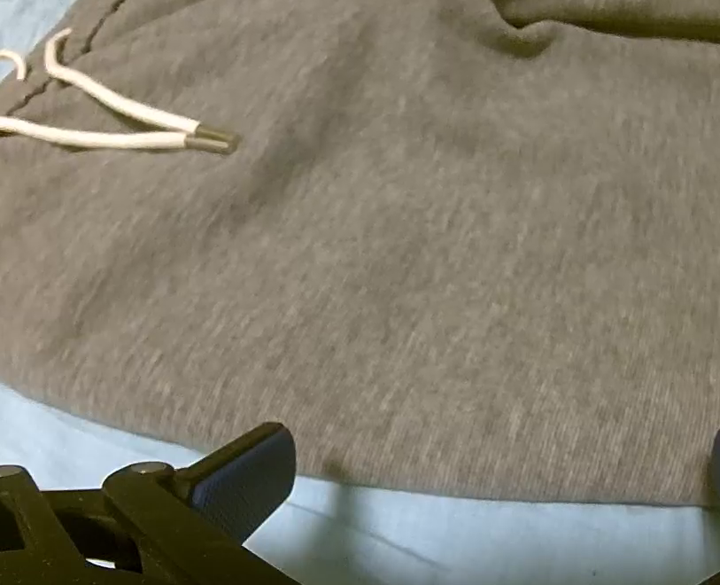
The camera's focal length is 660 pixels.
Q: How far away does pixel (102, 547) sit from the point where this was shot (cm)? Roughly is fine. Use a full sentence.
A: Looking through the camera, pixel (102, 547) is about 9 centimeters away.
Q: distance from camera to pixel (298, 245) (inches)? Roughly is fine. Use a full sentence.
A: Relative to the camera, pixel (298, 245) sits at a depth of 9 inches.
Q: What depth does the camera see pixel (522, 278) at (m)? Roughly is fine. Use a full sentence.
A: Seen from the camera, pixel (522, 278) lies at a depth of 0.21 meters.
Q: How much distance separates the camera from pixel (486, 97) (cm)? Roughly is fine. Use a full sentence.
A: Pixel (486, 97) lies at roughly 24 centimeters from the camera.
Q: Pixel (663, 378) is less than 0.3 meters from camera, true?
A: Yes
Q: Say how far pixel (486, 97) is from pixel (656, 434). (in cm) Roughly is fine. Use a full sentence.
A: distance from pixel (486, 97) to pixel (656, 434) is roughly 14 centimeters
